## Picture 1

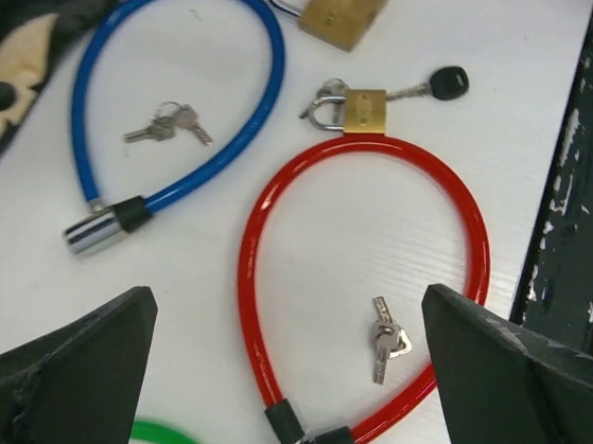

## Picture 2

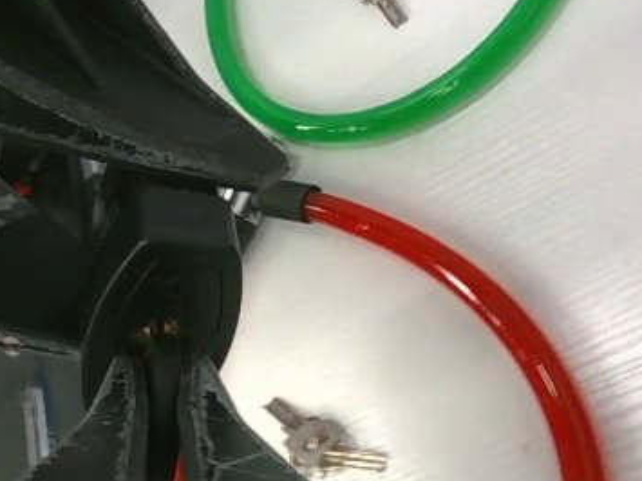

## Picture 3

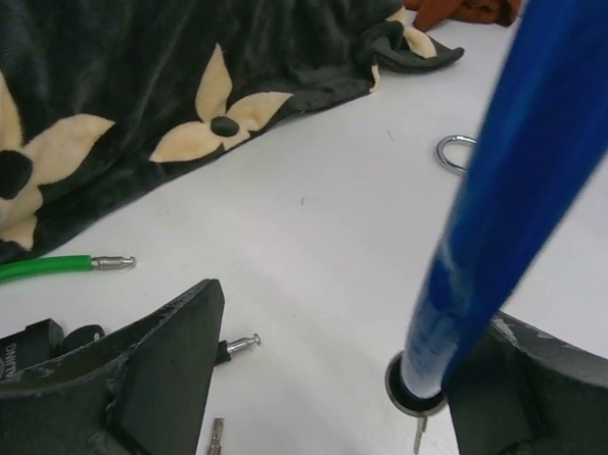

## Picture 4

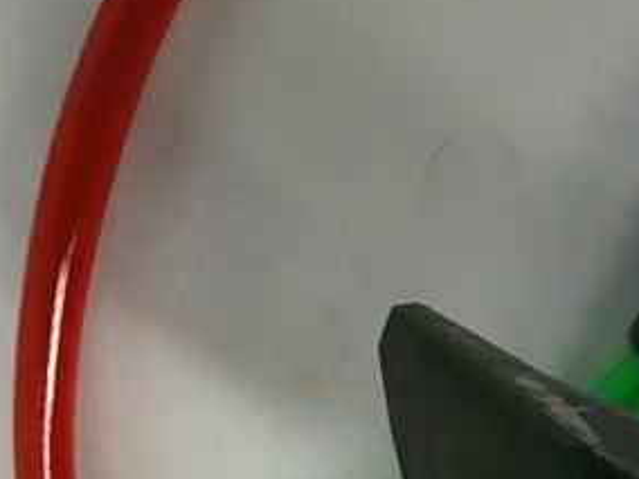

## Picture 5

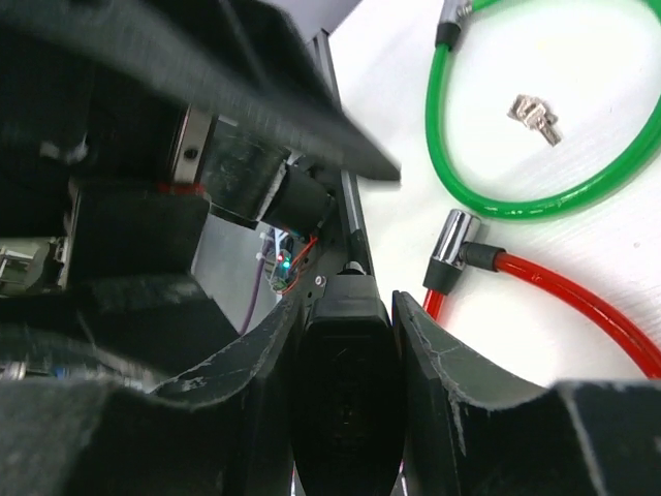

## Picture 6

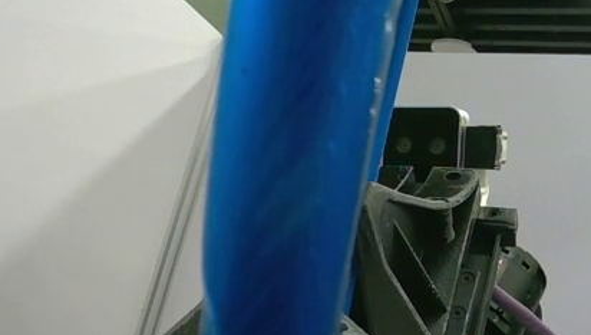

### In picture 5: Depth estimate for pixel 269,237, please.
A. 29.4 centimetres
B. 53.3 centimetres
B

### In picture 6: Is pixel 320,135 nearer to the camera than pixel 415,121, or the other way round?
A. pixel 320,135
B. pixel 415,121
A

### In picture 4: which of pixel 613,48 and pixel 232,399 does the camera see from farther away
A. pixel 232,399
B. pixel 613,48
A

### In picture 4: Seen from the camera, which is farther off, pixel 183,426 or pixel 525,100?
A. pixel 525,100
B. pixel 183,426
B

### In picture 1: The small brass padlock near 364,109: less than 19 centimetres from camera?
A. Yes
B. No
B

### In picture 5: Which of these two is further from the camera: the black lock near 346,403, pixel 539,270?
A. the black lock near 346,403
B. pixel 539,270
B

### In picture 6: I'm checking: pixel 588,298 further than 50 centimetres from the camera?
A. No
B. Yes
B

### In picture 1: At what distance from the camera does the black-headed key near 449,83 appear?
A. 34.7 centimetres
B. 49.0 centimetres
A

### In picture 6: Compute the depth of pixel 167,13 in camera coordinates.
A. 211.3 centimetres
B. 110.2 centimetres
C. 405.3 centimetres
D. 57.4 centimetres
B

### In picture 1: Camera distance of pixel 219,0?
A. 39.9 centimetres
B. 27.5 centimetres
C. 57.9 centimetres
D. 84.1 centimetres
A

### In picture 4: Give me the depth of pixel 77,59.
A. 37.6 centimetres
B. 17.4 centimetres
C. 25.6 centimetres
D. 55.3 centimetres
B

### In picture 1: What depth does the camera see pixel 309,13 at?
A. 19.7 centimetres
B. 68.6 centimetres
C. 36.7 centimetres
C

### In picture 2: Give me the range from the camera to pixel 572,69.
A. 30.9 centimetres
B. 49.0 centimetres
A

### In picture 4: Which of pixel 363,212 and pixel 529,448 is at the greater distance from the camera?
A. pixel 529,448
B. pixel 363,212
B

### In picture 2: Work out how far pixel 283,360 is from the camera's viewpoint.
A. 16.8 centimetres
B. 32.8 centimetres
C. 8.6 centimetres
B

